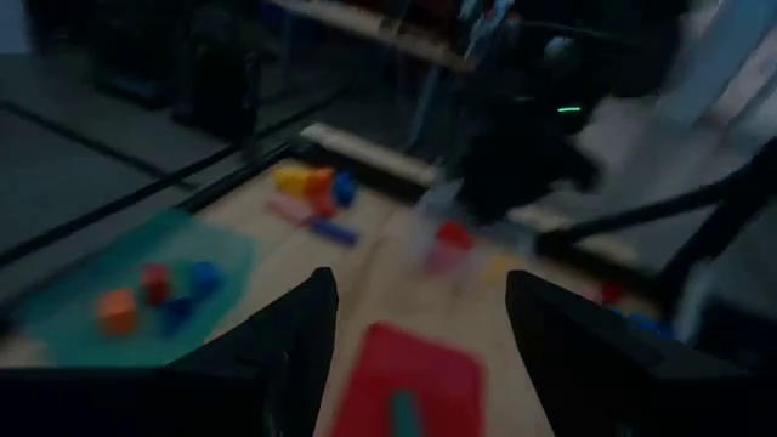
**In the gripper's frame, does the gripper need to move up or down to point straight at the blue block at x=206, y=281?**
down

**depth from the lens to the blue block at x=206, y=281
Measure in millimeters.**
433 mm

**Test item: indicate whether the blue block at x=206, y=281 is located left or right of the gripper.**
left

